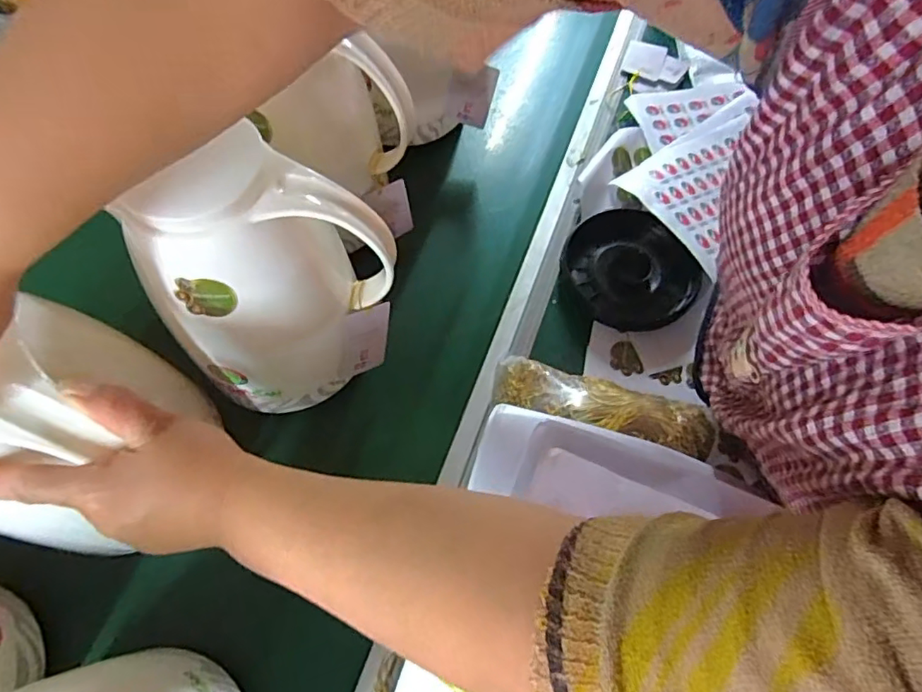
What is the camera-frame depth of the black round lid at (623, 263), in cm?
58.2
